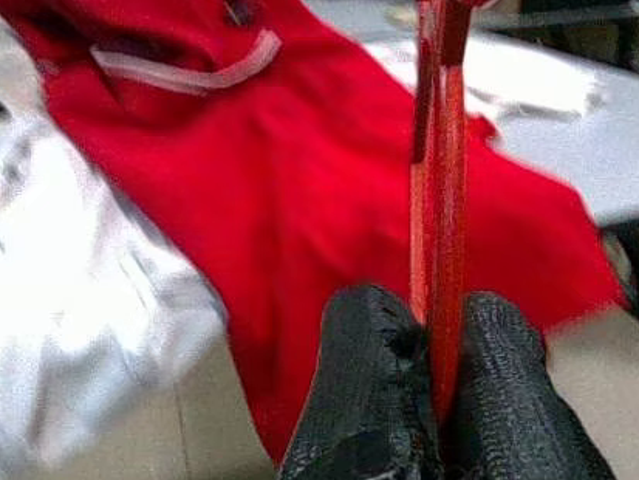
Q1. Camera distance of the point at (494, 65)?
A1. About 64.7 cm from the camera.

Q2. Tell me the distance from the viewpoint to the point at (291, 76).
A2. It's 46.7 cm away.

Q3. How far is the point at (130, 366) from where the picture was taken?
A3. Somewhere near 29.4 cm.

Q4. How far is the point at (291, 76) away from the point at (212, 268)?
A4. The distance is about 20.5 cm.

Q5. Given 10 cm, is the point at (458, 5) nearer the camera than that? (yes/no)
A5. Yes.

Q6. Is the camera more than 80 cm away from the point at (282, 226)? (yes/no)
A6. No.

